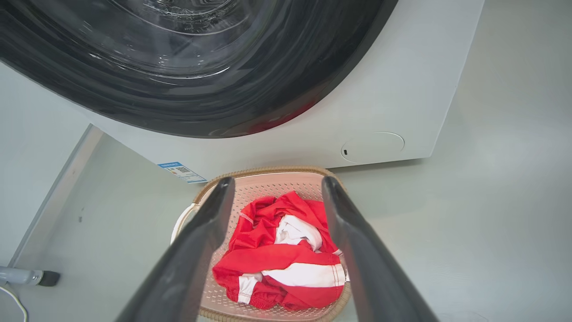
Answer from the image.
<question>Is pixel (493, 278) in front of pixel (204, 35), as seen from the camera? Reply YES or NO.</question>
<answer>NO</answer>
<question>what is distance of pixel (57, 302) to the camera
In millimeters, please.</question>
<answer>557</answer>
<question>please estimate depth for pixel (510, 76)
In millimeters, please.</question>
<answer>463</answer>
